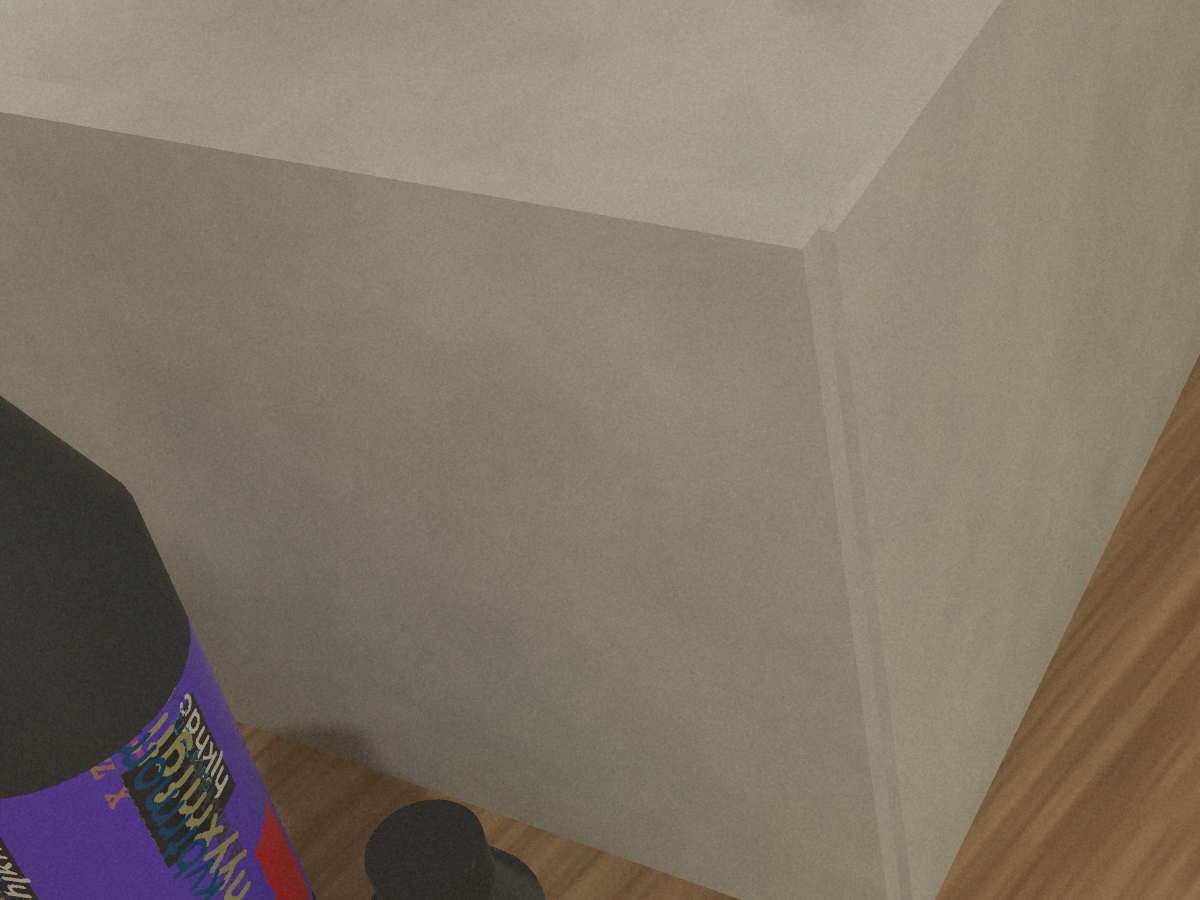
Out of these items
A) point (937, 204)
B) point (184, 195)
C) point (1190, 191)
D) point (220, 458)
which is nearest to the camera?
point (937, 204)

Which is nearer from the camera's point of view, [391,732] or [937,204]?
[937,204]

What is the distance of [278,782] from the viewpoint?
623 mm

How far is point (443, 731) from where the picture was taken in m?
0.580

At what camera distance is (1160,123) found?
0.584m

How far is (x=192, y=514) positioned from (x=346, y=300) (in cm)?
13.4

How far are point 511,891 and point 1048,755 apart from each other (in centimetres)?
18.9

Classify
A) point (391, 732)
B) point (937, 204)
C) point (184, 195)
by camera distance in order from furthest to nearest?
1. point (391, 732)
2. point (184, 195)
3. point (937, 204)

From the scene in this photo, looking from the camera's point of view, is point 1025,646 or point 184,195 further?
point 1025,646

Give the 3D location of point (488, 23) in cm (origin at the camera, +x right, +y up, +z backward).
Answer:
(-2.8, 10.6, -47.4)

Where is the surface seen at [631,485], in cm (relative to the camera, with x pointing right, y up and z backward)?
(0.8, -0.8, -45.5)

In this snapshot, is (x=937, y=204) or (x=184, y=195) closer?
(x=937, y=204)

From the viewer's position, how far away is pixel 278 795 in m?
0.619

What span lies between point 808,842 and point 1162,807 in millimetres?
113

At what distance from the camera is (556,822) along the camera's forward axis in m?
0.582

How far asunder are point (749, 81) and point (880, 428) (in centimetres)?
8.4

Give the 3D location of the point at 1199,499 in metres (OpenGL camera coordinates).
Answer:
(0.203, -0.017, -0.646)

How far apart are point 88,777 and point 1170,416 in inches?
16.20

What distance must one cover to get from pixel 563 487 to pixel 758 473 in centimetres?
6.0

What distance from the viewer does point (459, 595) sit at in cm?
52.5

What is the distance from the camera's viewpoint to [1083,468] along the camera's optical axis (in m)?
0.590

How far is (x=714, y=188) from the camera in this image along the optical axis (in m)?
0.400

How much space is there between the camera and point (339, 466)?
0.512 metres
